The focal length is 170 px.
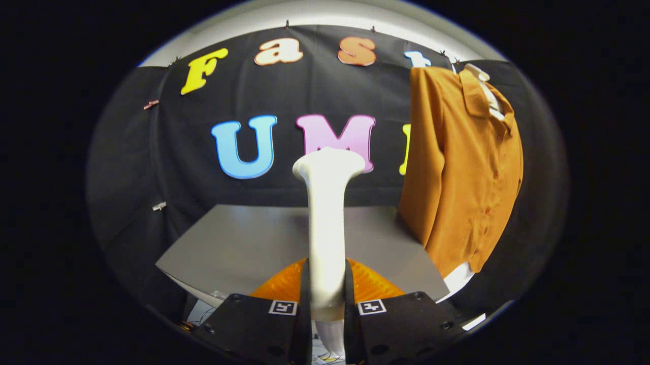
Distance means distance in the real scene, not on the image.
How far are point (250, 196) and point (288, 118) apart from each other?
456mm

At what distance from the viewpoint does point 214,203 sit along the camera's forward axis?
0.715m

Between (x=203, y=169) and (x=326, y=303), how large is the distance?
2.753 feet

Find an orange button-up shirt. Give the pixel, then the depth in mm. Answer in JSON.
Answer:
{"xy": [462, 167], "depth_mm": 218}

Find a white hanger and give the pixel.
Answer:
[482,81]

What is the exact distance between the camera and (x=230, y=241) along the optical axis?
0.270 metres

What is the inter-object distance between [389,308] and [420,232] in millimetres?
261

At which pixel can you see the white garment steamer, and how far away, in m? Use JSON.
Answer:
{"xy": [327, 222], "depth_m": 0.137}

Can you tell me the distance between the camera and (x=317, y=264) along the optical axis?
4.55 inches

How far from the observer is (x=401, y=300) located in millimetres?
61

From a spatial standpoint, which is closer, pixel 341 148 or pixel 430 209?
pixel 430 209

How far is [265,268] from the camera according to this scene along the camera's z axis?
0.216 meters

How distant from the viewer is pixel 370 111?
688mm

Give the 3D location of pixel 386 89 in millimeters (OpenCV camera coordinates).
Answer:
(287, -569, 645)

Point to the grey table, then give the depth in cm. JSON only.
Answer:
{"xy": [238, 244], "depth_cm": 26.6}

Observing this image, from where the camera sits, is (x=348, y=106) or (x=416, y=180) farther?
(x=348, y=106)

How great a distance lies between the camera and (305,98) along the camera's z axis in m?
0.615

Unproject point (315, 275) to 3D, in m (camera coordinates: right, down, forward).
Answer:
(-0.010, 0.075, 0.110)

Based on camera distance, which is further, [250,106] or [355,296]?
[250,106]

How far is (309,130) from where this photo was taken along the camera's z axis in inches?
26.84

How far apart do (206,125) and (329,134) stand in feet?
1.934
